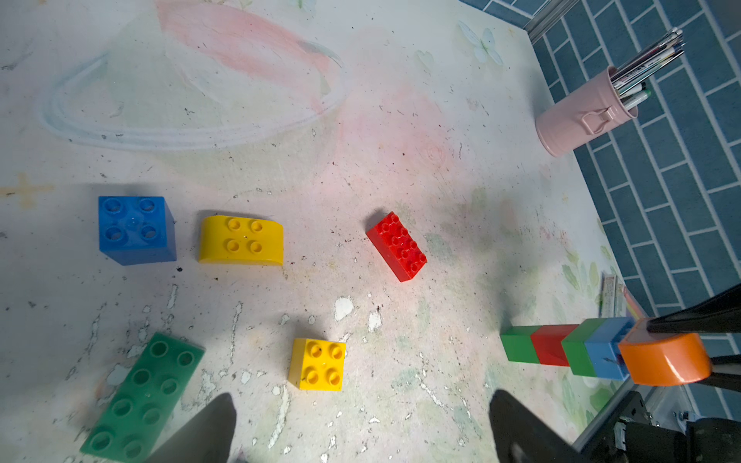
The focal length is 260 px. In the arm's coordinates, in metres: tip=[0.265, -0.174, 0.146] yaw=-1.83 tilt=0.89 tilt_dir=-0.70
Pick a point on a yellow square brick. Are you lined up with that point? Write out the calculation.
Yellow square brick: at (237, 240)
Going straight down, the gripper lands at: (286, 364)
Error right in the image: about -0.046 m
Error up in the image: about 0.085 m
Image right, in the arm's axes = (cos(yaw), sin(yaw)) = (cos(-1.83), sin(-1.83)) = (-0.256, -0.967)
Image up, in the arm's axes = (-sin(yaw), cos(yaw)) = (0.967, -0.256)
Move = error right * image right + error up * image up = -0.046 * (-0.256, -0.967) + 0.085 * (0.967, -0.256) = (0.094, 0.023) m
Target = tip + move = (0.265, -0.174) + (0.094, 0.023) = (0.359, -0.151) m
Length of the move = sqrt(0.094^2 + 0.023^2) = 0.097 m
Lined up (within 0.02 m)? 0.097 >= 0.02, so no
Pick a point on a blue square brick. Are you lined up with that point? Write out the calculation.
Blue square brick: at (135, 220)
Going straight down, the gripper lands at: (286, 364)
Error right in the image: about -0.104 m
Error up in the image: about 0.082 m
Image right, in the arm's axes = (cos(yaw), sin(yaw)) = (cos(-1.83), sin(-1.83)) = (-0.256, -0.967)
Image up, in the arm's axes = (-sin(yaw), cos(yaw)) = (0.967, -0.256)
Move = error right * image right + error up * image up = -0.104 * (-0.256, -0.967) + 0.082 * (0.967, -0.256) = (0.106, 0.080) m
Target = tip + move = (0.265, -0.174) + (0.106, 0.080) = (0.371, -0.094) m
Length of the move = sqrt(0.106^2 + 0.080^2) = 0.133 m
Lined up (within 0.02 m)? 0.133 >= 0.02, so no
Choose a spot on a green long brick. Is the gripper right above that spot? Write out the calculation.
Green long brick: at (577, 355)
Going straight down, the gripper lands at: (286, 364)
Error right in the image: about 0.261 m
Error up in the image: about 0.002 m
Image right, in the arm's axes = (cos(yaw), sin(yaw)) = (cos(-1.83), sin(-1.83)) = (-0.256, -0.967)
Image up, in the arm's axes = (-sin(yaw), cos(yaw)) = (0.967, -0.256)
Move = error right * image right + error up * image up = 0.261 * (-0.256, -0.967) + 0.002 * (0.967, -0.256) = (-0.065, -0.253) m
Target = tip + move = (0.265, -0.174) + (-0.065, -0.253) = (0.200, -0.427) m
Length of the move = sqrt((-0.065)^2 + (-0.253)^2) = 0.261 m
Lined up (within 0.02 m)? 0.261 >= 0.02, so no
